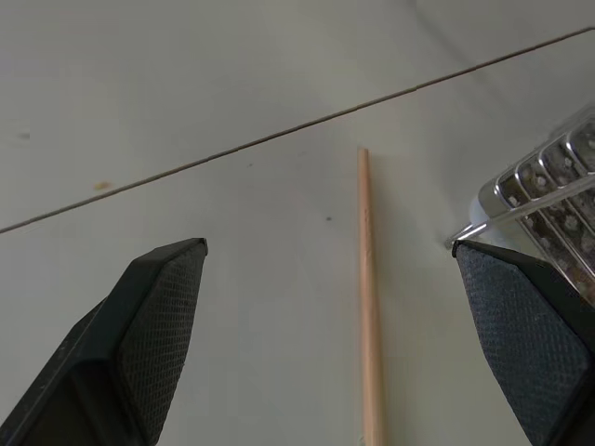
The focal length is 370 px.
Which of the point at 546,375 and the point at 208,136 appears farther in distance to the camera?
the point at 208,136

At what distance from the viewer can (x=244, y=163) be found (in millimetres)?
162

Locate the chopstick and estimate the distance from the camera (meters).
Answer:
(370,308), 0.145 meters

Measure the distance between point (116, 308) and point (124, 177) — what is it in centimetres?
10.4

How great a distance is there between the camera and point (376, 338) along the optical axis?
14.1cm

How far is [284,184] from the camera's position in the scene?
0.528ft

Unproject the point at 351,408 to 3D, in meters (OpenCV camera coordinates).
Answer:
(0.020, 0.066, 0.132)

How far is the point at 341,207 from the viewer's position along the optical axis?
0.520 feet

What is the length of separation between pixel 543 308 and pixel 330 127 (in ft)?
0.41

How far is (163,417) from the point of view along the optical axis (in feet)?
0.24

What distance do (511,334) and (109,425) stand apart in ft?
0.25

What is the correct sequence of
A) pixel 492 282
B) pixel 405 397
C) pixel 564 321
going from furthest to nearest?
pixel 405 397 → pixel 492 282 → pixel 564 321

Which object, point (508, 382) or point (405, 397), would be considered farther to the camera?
point (405, 397)

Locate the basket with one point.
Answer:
[544, 195]

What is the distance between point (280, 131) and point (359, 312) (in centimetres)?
8.8

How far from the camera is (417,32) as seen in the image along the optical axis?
0.20 meters

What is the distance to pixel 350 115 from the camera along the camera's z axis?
17.7 cm

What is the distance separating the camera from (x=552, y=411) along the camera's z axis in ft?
0.21

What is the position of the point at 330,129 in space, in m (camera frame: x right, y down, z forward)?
(0.015, -0.045, 0.173)
